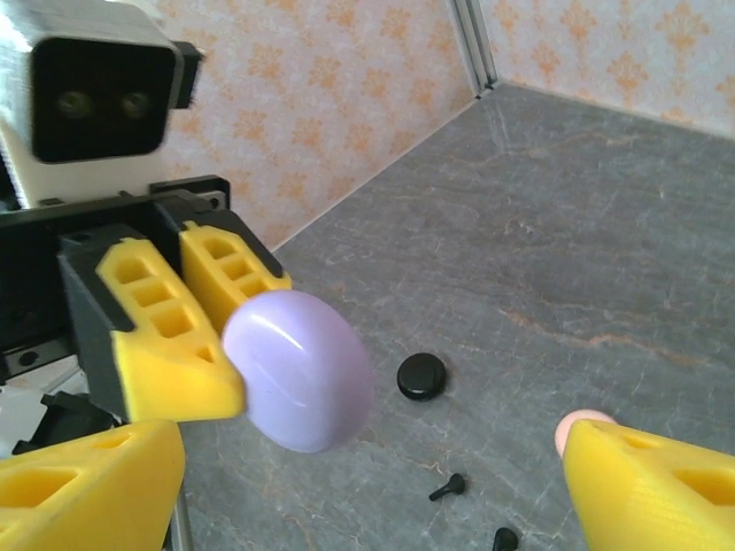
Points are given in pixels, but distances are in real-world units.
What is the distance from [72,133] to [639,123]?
61.7 cm

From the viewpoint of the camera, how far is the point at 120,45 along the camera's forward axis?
12.4cm

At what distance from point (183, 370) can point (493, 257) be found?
1.436ft

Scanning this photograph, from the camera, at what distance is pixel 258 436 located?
1.612ft

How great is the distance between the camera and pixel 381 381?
46.9cm

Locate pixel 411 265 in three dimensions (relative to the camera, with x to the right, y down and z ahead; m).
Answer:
(0.050, -0.008, 0.565)

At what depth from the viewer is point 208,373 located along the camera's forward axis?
0.124 meters

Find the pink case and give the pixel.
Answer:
(566, 426)

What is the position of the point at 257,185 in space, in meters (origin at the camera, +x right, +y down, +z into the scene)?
(-0.191, -0.144, 0.749)

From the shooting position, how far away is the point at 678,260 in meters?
0.416

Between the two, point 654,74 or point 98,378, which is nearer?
point 98,378

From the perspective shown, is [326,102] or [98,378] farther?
[326,102]

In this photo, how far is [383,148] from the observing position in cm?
82.2

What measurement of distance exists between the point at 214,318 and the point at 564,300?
1.230 ft

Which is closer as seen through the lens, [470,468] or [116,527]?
[116,527]

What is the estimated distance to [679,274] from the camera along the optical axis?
40.6 centimetres

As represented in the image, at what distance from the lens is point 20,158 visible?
14.6cm

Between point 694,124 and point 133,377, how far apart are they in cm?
63.7
